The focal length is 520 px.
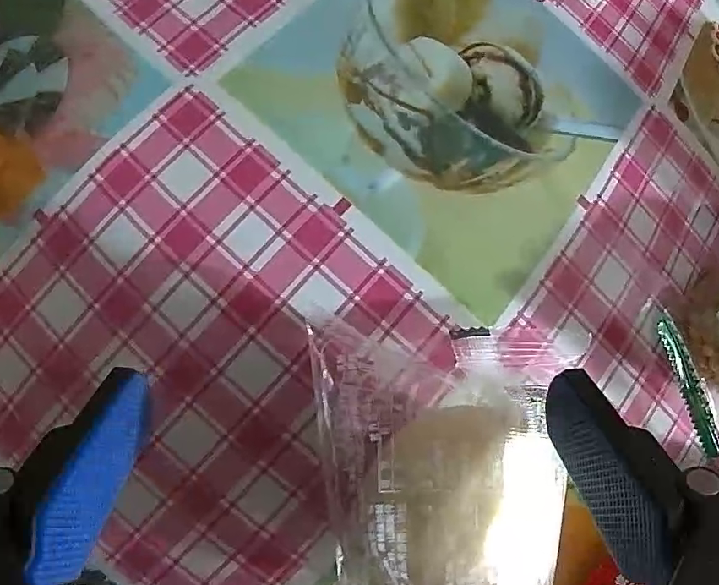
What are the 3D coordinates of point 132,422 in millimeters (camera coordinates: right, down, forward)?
(-48, 29, 101)

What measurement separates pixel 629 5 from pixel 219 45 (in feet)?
0.58

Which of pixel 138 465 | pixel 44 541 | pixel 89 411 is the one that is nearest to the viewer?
pixel 44 541

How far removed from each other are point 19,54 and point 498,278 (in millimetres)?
176

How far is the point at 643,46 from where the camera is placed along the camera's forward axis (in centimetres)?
17.9

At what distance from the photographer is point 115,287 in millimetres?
134

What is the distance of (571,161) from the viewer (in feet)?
0.54

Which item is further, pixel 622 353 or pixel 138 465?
pixel 622 353

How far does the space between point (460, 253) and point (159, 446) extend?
0.340ft

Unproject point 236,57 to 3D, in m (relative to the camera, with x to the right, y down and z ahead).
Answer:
(-0.039, -0.073, 0.148)

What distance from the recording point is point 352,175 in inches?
5.92

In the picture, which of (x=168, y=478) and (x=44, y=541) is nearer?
(x=44, y=541)

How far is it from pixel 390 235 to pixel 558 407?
70 millimetres

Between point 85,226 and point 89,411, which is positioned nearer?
point 89,411

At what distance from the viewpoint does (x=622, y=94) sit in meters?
0.17

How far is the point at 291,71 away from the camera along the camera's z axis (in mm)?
150

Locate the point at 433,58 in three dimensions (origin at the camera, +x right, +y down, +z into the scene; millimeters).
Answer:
(25, -77, 159)

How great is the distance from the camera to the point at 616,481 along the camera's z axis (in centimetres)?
8.3

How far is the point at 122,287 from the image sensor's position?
0.14 m

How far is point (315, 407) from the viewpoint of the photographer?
0.14 metres

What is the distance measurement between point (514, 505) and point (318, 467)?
55 millimetres

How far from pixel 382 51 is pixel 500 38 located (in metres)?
0.05

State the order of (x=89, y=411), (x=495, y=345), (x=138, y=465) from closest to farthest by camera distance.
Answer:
(x=89, y=411) → (x=138, y=465) → (x=495, y=345)
